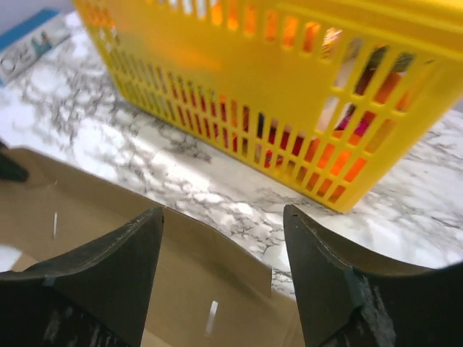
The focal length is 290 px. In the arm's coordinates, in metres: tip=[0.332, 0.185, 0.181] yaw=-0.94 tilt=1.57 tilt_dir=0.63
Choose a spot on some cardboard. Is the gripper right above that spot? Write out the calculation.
Cardboard: at (205, 271)
Where the gripper would land: (223, 297)
Offset right in the picture ~ -0.017 m
Offset up in the picture ~ 0.021 m
Picture right, in the arm's axes = (cos(yaw), sin(yaw)) = (cos(-0.94), sin(-0.94)) = (0.590, -0.808)
Picture up, in the arm's axes = (-sin(yaw), cos(yaw)) = (0.808, 0.590)
Move = offset right * picture right + offset up * picture up = -0.017 * (0.590, -0.808) + 0.021 * (0.808, 0.590) = (0.007, 0.026) m
Target = tip + move = (0.332, 0.185) + (0.007, 0.026) = (0.339, 0.211) m
Length of the move = sqrt(0.007**2 + 0.026**2) = 0.027 m
Lined up (within 0.02 m)? 0.027 >= 0.02, so no
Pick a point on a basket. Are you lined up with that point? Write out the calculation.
Basket: at (315, 92)
Where the gripper would land: (223, 297)
Offset right in the picture ~ 0.072 m
Offset up in the picture ~ 0.114 m
Picture right, in the arm's axes = (cos(yaw), sin(yaw)) = (cos(-0.94), sin(-0.94)) = (0.590, -0.808)
Picture up, in the arm's axes = (-sin(yaw), cos(yaw)) = (0.808, 0.590)
Move = offset right * picture right + offset up * picture up = 0.072 * (0.590, -0.808) + 0.114 * (0.808, 0.590) = (0.135, 0.009) m
Target = tip + move = (0.332, 0.185) + (0.135, 0.009) = (0.467, 0.194) m
Length of the move = sqrt(0.135**2 + 0.009**2) = 0.135 m
Lined up (within 0.02 m)? 0.135 >= 0.02, so no
